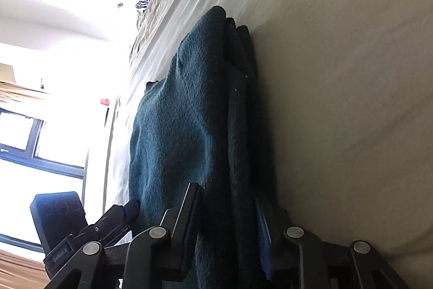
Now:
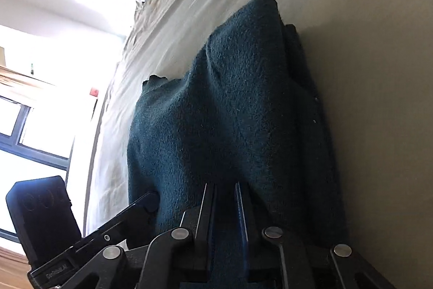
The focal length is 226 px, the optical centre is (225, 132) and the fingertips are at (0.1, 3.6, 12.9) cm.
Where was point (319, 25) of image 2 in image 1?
[264, 23]
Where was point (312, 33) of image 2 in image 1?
[260, 30]
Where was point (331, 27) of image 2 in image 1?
[272, 23]
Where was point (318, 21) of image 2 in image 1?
[264, 19]
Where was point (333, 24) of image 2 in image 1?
[273, 20]
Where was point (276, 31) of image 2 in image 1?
[217, 32]
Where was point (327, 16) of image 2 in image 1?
[270, 14]
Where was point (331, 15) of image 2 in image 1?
[272, 13]
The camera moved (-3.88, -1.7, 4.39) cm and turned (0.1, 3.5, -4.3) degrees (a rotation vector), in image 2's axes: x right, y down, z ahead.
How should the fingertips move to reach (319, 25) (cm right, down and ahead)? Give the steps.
Match in image 1: (264, 23)
Lens distortion: too large to triangulate
Depth by eye ≈ 14.5 cm
Right of the camera ≈ 7.1 cm
Down from the camera ≈ -8.1 cm
From the fingertips = (right, down, depth) - fingertips = (7.1, -8.1, 14.5) - (0.1, 3.6, 12.9) = (7.0, -11.7, 1.6) cm
Between the fingers? no
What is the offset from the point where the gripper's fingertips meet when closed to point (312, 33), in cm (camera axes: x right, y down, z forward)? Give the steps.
Match in image 1: (260, 30)
Lens distortion: too large to triangulate
Depth by eye ≈ 14.8 cm
Right of the camera ≈ 6.6 cm
Down from the camera ≈ -7.5 cm
From the fingertips = (right, down, depth) - fingertips = (6.6, -7.5, 14.8) - (0.1, 3.6, 12.9) = (6.5, -11.1, 1.9) cm
Between the fingers? no
